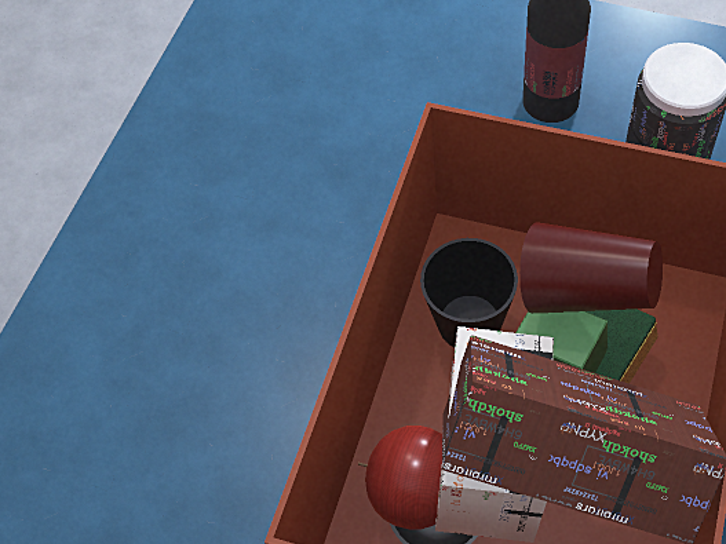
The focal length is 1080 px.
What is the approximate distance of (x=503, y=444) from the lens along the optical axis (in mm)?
726

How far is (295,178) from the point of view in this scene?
43.85 inches

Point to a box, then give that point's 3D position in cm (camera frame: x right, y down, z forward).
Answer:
[582,441], at (14.8, 11.4, 72.1)

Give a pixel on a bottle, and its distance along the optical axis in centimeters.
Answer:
(557, 30), 100.2 centimeters

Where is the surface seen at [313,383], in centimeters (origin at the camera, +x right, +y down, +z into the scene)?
(-4.5, 10.2, 99.5)

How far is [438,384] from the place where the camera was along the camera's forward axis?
97.9 cm

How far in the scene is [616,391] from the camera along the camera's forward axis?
778 millimetres

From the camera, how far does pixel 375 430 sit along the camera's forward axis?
3.160 ft

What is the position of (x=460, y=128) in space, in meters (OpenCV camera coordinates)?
(0.086, -0.126, 0.942)

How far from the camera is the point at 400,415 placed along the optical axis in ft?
3.177

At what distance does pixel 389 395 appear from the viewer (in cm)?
97.9

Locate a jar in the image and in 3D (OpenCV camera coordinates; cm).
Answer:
(679, 101), at (29.0, -15.7, 97.2)

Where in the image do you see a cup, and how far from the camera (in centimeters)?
(587,270), 81.5 centimeters

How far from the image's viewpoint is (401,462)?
841 millimetres
